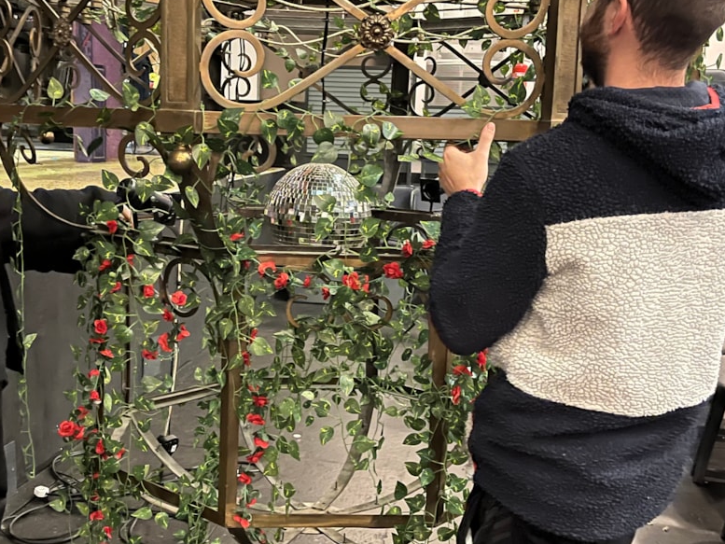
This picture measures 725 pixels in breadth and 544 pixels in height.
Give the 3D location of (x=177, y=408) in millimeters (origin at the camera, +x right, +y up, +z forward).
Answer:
(-866, -638, 3793)

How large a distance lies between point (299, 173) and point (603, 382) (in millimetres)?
913

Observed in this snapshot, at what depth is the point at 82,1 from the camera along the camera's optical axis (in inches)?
49.9

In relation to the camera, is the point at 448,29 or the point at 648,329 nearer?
the point at 648,329

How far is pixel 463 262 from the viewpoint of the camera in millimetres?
1125

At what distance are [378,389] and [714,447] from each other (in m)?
2.58

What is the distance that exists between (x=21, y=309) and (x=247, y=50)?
267 centimetres

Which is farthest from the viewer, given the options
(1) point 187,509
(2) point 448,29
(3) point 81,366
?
(3) point 81,366

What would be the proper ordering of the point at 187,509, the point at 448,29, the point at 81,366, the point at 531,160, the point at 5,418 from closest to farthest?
the point at 531,160
the point at 187,509
the point at 448,29
the point at 5,418
the point at 81,366

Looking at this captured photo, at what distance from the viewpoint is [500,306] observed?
1.12m

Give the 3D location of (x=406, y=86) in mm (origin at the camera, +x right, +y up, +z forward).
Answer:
(106, 457, 2015)

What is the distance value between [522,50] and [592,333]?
0.45 meters

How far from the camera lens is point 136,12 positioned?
74.9 inches

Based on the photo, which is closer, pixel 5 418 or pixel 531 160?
pixel 531 160

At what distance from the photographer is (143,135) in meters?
1.21

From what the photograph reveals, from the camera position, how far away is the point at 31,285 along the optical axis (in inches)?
113

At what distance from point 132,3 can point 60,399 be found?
210 centimetres

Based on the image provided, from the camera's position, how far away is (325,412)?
1.43 meters

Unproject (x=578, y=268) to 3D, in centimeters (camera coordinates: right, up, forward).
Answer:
(28, 1, 109)

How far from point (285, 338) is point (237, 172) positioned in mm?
301

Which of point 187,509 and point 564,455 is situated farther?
point 187,509

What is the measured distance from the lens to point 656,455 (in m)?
1.21

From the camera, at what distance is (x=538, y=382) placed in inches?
44.8
